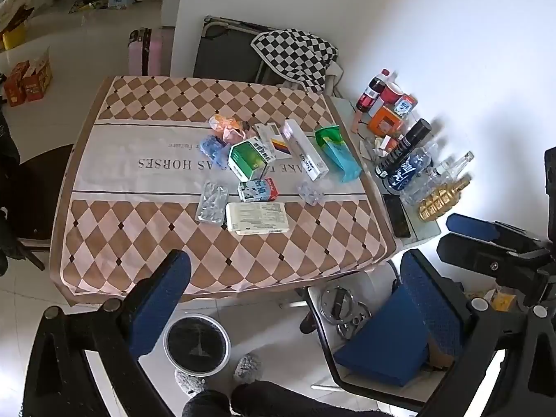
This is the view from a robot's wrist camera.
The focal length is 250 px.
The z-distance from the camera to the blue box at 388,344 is 606 mm.
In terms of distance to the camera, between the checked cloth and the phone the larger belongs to the phone.
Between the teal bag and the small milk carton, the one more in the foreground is the small milk carton.
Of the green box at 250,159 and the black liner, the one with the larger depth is the black liner.
